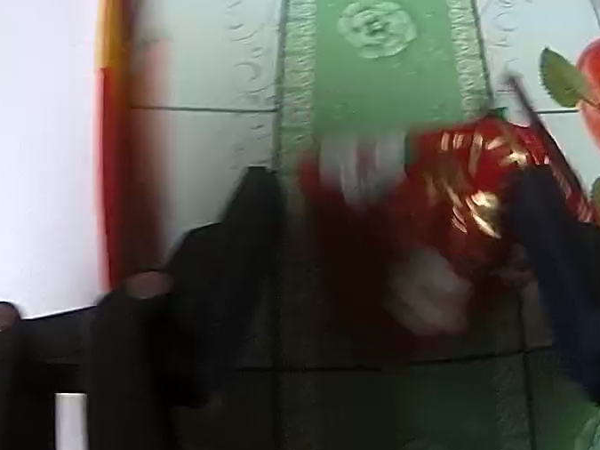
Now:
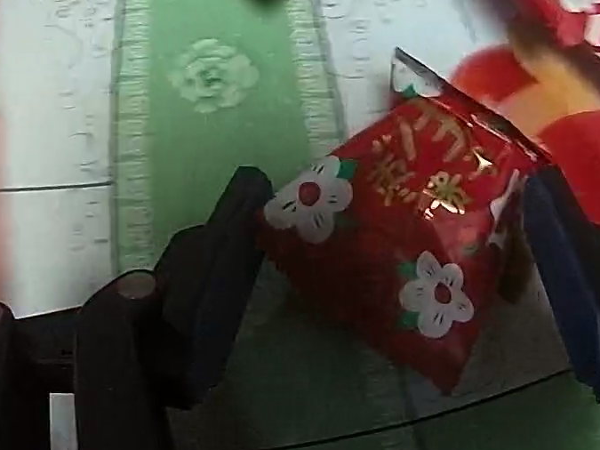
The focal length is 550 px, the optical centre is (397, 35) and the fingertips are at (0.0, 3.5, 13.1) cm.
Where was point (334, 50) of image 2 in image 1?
[483, 19]
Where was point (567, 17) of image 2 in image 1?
out of view
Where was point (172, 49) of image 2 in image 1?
out of view
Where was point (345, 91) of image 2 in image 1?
[492, 55]
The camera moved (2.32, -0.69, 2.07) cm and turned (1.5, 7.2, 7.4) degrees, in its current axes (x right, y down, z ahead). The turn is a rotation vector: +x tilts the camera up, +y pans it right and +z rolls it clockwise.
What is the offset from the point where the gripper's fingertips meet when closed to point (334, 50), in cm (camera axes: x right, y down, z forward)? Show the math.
In image 1: (483, 19)
Lens distortion: small
With the camera's turn undone = (483, 19) rotated by (-1.5, -7.2, -7.4) degrees = (412, 27)
Parallax in x = 412 - 334 = 78 px
Pixels from centre = 412 - 397 = 15 px
Depth = (focal length * move right - pixels from centre * move ahead) / parallax = (550 * 2.32 - 15 * 2.07) / 78 = (1276 - 31.05) / 78 = 1244.95 / 78 = 16.0 cm
Right of the camera = (x - centre x) * depth / focal length = (334 - 397) * 16.0 / 550 = -1.8 cm
Down from the camera = (y - centre y) * depth / focal length = (50 - 35) * 16.0 / 550 = 0.4 cm
Offset = (right, down, depth) - fingertips = (-1.8, 0.4, 16.0) - (0.0, 3.5, 13.1) = (-1.8, -3.1, 2.9) cm
Would the fingertips close on that exact spot? no
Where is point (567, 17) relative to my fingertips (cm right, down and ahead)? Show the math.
In image 1: out of view, so can't triangulate
Depth by eye: about 14.3 cm
Right of the camera: about 4.6 cm
Down from the camera: about -0.5 cm
Offset = (right, down, depth) - fingertips = (4.6, -0.5, 14.3) - (0.0, 3.5, 13.1) = (4.6, -4.0, 1.2) cm
Would the fingertips close on that exact spot? no
